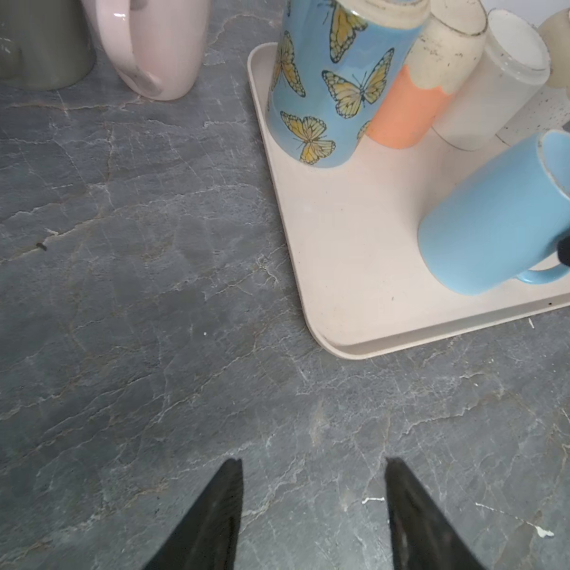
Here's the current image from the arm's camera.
**A gripper sweeps horizontally across the image from the left edge to the right edge. Which does it pass first, the butterfly mug at (345, 42) or the light blue mug at (538, 193)?**
The butterfly mug

**If the robot turns its camera a little to the left, does the light blue mug at (538, 193) move toward the middle of the view?**
No

**A caption banner slides in from one edge of the photo. From which edge, top or bottom, must it come to cover the light blue mug at (538, 193) before the butterfly mug at (345, 42)?**
Bottom

